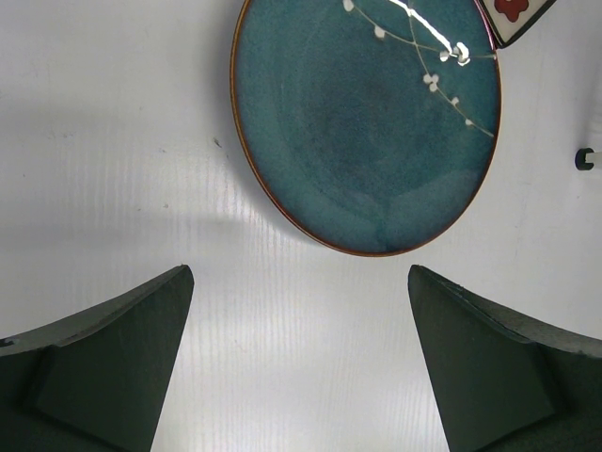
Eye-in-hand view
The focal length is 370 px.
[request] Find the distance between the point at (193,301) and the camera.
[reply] Around 23.6 cm.
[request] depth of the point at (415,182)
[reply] Around 28.1 cm.
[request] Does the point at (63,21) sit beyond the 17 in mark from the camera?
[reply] No.
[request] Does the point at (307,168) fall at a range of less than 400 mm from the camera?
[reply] Yes.
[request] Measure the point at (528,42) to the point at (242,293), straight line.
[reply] Around 33.7 cm.
